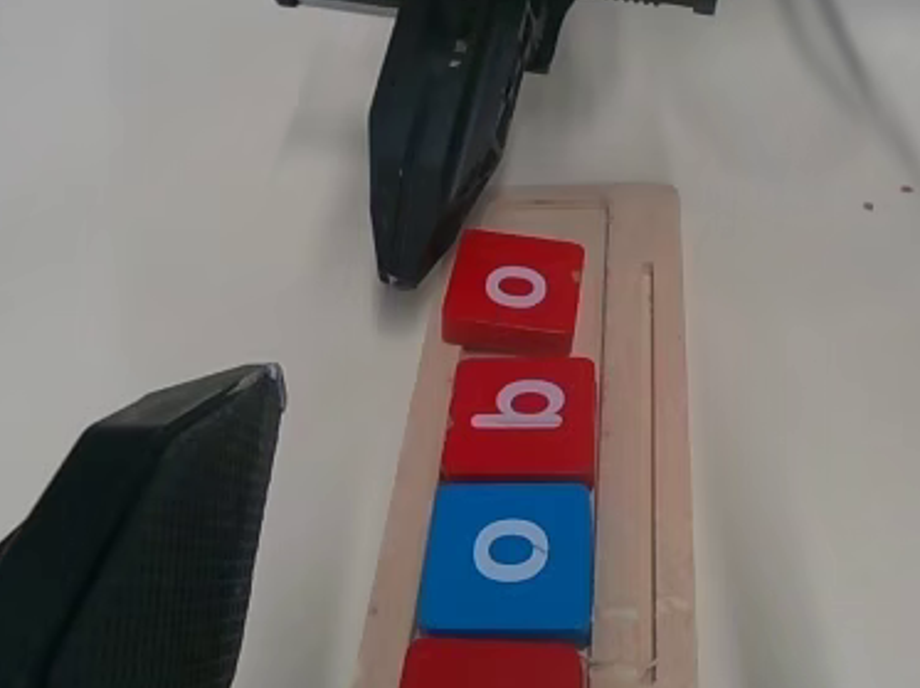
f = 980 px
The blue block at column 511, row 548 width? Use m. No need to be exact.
0.03 metres
